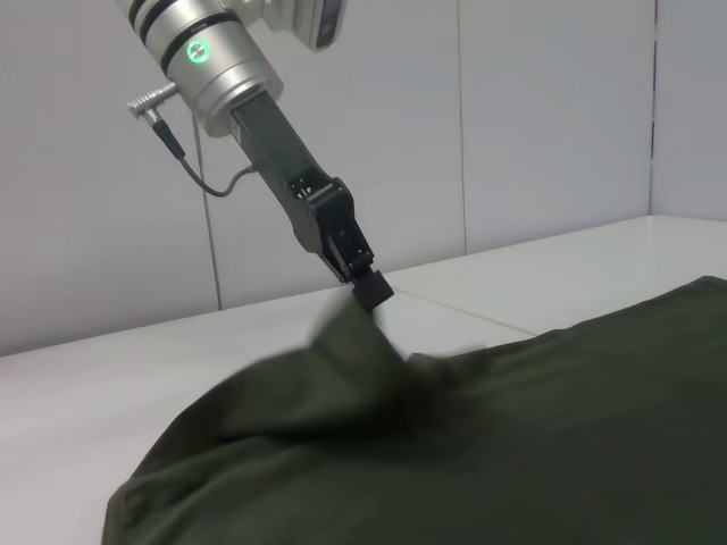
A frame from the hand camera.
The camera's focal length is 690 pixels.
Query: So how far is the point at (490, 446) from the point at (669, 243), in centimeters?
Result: My estimate is 69.6 cm.
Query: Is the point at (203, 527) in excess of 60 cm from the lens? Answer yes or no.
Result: no
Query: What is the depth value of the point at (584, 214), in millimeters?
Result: About 1163 mm from the camera.
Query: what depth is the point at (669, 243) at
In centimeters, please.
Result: Its depth is about 101.6 cm.
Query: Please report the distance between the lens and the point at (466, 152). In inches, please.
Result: It's about 40.0 in away.
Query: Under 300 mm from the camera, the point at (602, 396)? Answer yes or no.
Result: no
